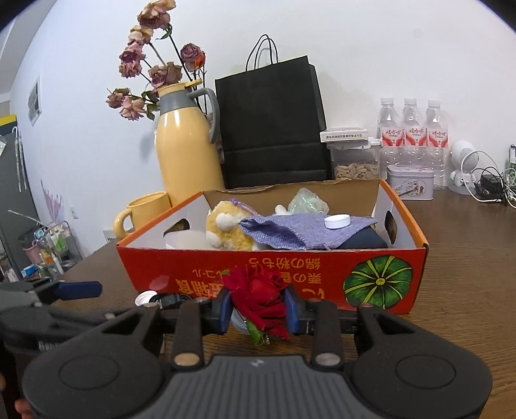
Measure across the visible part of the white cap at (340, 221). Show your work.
Real size: about 2.9 cm
Edge pixels: (324, 223), (350, 220)
Size in the image = sqrt((350 - 324)^2 + (223 - 220)^2) = 26 px
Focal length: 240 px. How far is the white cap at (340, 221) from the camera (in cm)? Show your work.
Depth = focal length * real size / size in the image = 240 * 2.9 / 26 = 26.8 cm
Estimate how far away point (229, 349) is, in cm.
18.8
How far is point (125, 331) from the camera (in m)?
0.072
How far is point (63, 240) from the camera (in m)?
1.283
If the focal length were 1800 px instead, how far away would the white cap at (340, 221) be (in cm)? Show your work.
Depth = focal length * real size / size in the image = 1800 * 2.9 / 26 = 200.8 cm
